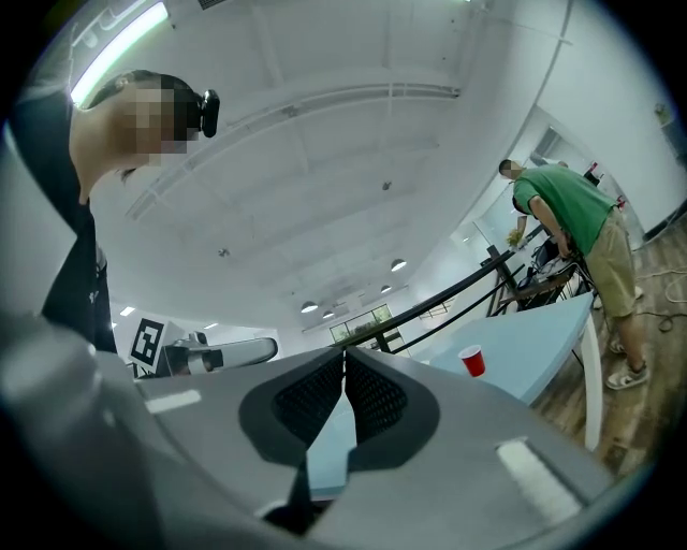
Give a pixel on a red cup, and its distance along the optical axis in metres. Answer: x=470, y=361, 0.38 meters
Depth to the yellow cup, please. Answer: The camera can't see the yellow cup from here.
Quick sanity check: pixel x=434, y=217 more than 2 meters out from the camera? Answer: Yes
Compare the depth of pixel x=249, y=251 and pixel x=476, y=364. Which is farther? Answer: Pixel x=249, y=251
